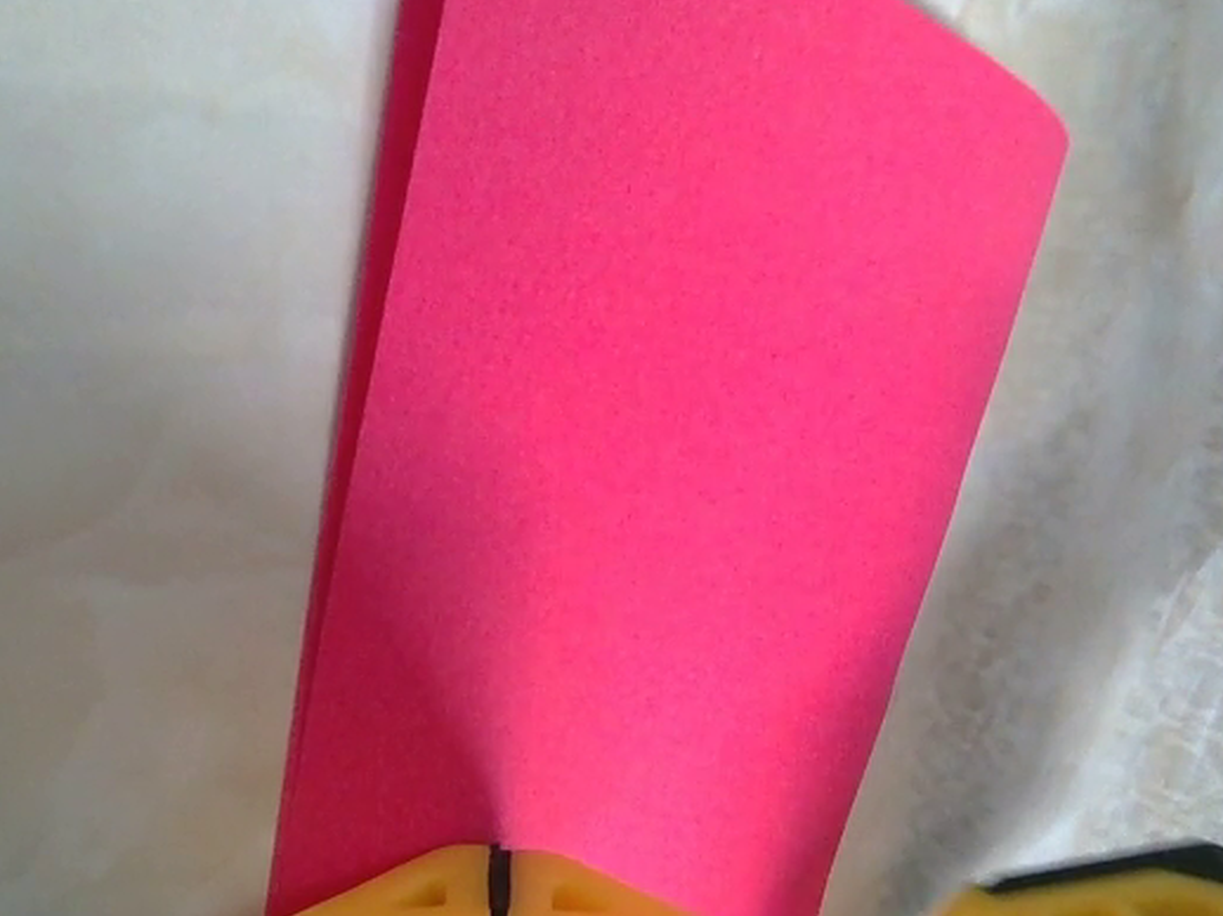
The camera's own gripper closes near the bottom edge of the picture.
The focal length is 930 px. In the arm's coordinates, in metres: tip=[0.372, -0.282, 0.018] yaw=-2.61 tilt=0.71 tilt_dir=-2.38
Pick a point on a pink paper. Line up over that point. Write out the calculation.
Pink paper: pixel (721, 234)
Spot straight below the gripper: (482, 886)
Gap right in the picture ≈ 0.028 m
Gap up in the picture ≈ 0.065 m
Picture right, in the arm's axes = (cos(yaw), sin(yaw)) = (cos(-2.61), sin(-2.61)) = (-0.862, -0.507)
Picture up, in the arm's axes = (-sin(yaw), cos(yaw)) = (0.507, -0.862)
Move = gap right · picture right + gap up · picture up = 0.028 · (-0.862, -0.507) + 0.065 · (0.507, -0.862) = (0.009, -0.070) m
Target = tip + move = (0.372, -0.282) + (0.009, -0.070) = (0.381, -0.352) m
Distance to move = √(0.009² + (-0.070)²) = 0.071 m
Lined up to begin with (within 0.02 m)? 0.071 ≥ 0.02, so no
